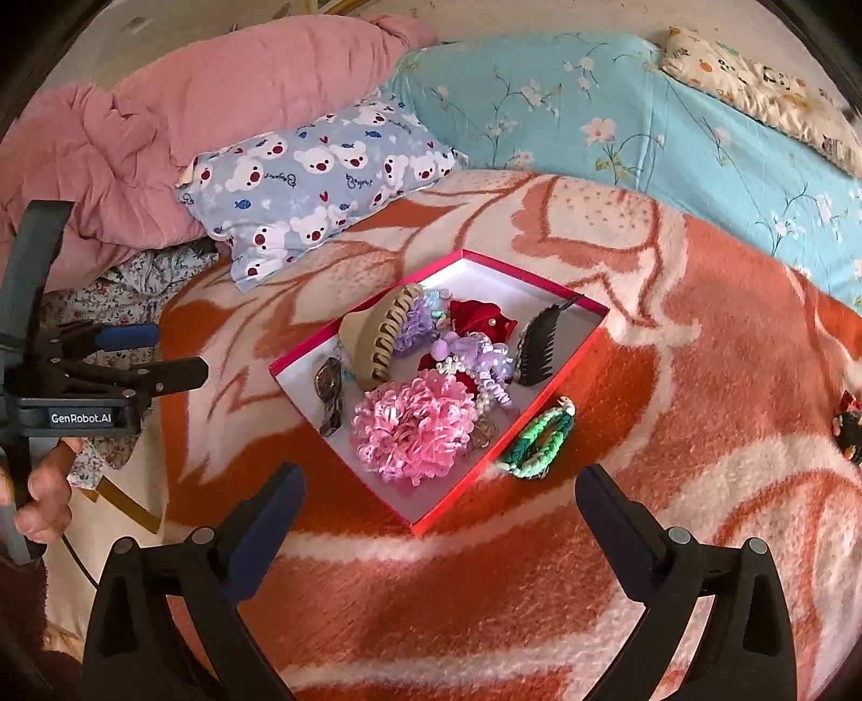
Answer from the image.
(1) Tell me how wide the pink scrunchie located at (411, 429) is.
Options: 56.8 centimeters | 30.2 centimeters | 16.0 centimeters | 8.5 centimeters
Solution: 8.5 centimeters
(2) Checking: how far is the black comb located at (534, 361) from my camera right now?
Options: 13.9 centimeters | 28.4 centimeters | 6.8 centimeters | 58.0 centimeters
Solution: 28.4 centimeters
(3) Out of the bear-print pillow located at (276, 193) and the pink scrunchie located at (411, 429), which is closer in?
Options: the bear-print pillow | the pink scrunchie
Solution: the pink scrunchie
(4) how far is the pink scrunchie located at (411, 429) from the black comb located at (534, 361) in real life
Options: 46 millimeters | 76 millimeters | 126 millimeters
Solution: 126 millimeters
